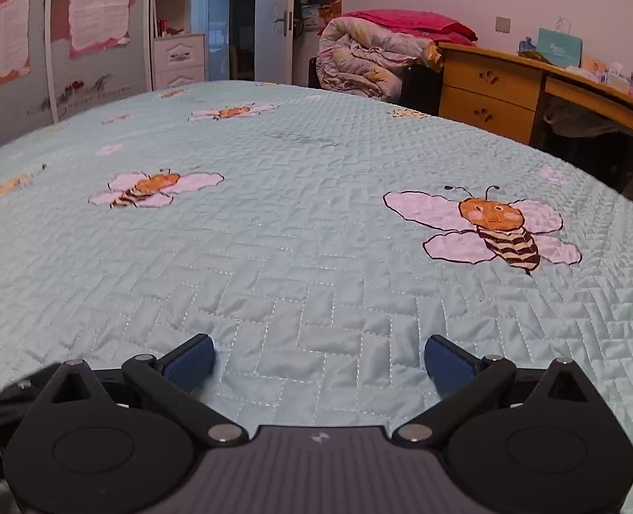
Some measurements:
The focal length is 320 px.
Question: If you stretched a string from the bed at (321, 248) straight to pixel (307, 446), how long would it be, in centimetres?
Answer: 15.5 centimetres.

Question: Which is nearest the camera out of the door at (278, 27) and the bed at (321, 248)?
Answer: The bed.

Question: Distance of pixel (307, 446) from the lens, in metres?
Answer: 0.054 metres.

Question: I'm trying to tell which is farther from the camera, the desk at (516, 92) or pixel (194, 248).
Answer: The desk at (516, 92).

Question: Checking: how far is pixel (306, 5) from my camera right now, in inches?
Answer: 81.2 inches.

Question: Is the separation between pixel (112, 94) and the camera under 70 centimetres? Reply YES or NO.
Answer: NO.

